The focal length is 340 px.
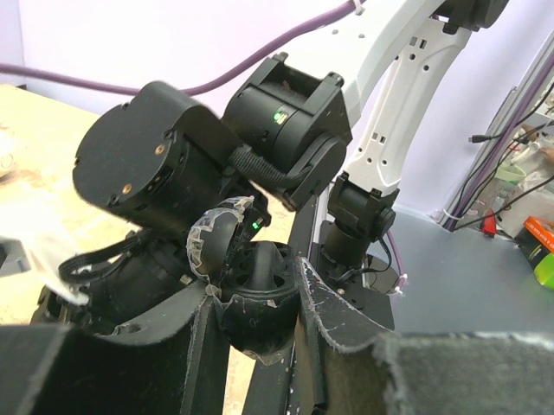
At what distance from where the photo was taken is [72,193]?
48.6 cm

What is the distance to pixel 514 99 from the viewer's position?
24.37 inches

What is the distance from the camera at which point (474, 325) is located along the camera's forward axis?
0.49m

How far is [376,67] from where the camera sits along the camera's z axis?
23.6cm

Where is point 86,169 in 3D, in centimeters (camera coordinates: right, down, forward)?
(-8.9, -1.8, 15.2)

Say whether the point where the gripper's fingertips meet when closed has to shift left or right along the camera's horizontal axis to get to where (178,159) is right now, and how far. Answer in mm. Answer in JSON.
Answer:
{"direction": "left", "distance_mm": 39}

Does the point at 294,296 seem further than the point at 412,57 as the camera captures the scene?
No

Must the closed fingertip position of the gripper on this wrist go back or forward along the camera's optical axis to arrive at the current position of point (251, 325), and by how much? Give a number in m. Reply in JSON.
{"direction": "back", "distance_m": 0.054}

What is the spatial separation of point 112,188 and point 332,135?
130 mm

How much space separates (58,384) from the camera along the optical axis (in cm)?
3.1

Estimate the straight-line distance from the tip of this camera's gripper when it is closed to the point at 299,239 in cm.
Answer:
41.6

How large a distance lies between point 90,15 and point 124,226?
1.703 feet

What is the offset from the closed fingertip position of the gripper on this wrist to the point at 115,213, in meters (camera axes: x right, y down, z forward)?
(-0.066, -0.023, 0.001)

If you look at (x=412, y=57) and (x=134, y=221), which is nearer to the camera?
(x=134, y=221)

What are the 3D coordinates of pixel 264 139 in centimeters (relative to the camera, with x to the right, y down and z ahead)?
(-1.1, -4.5, 21.4)

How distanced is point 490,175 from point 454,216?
0.360ft

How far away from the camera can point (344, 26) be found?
0.23 meters

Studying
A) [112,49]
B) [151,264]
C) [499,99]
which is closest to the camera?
[151,264]

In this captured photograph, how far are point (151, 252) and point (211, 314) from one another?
0.13 metres

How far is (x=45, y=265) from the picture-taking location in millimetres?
184

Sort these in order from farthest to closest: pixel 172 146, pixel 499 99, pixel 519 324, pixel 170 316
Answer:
pixel 499 99 → pixel 519 324 → pixel 172 146 → pixel 170 316

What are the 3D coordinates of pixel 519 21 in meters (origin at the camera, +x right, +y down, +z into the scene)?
(0.407, -0.325, 0.573)

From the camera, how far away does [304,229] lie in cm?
59.3

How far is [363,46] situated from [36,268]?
9.33 inches

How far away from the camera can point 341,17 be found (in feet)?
0.76

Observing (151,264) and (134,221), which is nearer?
(134,221)

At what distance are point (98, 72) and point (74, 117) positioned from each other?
0.411 feet
